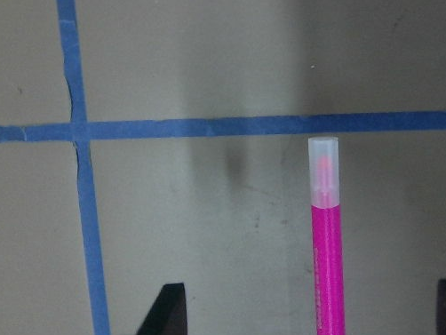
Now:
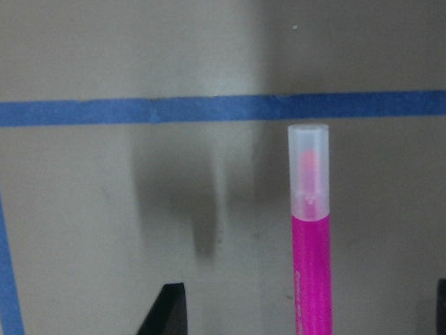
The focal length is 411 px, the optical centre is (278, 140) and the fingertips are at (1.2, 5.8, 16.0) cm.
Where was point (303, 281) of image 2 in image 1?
[320, 255]
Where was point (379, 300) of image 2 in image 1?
[382, 273]
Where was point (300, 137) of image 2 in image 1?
[317, 146]
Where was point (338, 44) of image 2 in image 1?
[344, 78]
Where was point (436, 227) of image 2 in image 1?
[424, 216]
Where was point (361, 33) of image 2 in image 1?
[361, 69]
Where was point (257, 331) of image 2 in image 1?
[284, 297]
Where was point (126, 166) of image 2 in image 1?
[188, 169]
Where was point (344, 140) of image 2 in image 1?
[350, 149]
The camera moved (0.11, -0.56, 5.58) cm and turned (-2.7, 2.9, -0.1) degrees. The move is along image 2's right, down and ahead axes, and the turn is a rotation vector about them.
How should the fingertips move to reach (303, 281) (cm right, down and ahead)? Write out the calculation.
Same point in image 1: (320, 255)
Lens distortion: small
Corrected for the turn = (320, 255) rotated by (2.7, -2.9, 0.1) degrees = (299, 234)
Shift in y = 234 - 281 = -47 px
Pixels from centre = 234 - 140 = 94 px
Depth = (focal length · move down - pixels from centre · move ahead) / shift = (411 · (-0.56) - 94 · 5.58) / (-47) = (-230.16 - 524.52) / (-47) = -754.68 / (-47) = 16.1 cm
Right of the camera = (x - centre x) · depth / focal length = (303 - 278) · 16.1 / 411 = 1.0 cm
Down from the camera = (y - centre y) · depth / focal length = (281 - 140) · 16.1 / 411 = 5.5 cm
Offset = (right, down, depth) - fingertips = (1.0, 5.5, 16.1) - (1.2, 5.8, 16.0) = (-0.2, -0.3, 0.1) cm
Would the fingertips close on that exact spot? yes
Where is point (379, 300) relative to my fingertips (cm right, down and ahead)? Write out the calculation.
Same point in image 1: (382, 273)
Lens distortion: small
Corrected for the turn = (382, 273) rotated by (2.7, -2.9, 0.1) degrees = (359, 251)
Shift in y = 251 - 300 = -49 px
Pixels from centre = 251 - 140 = 111 px
Depth = (focal length · move down - pixels from centre · move ahead) / shift = (411 · (-0.56) - 111 · 5.58) / (-49) = (-230.16 - 619.38) / (-49) = -849.54 / (-49) = 17.3 cm
Right of the camera = (x - centre x) · depth / focal length = (379 - 278) · 17.3 / 411 = 4.3 cm
Down from the camera = (y - centre y) · depth / focal length = (300 - 140) · 17.3 / 411 = 6.7 cm
Offset = (right, down, depth) - fingertips = (4.3, 6.7, 17.3) - (1.2, 5.8, 16.0) = (3.1, 0.9, 1.3) cm
Would the fingertips close on that exact spot? maybe
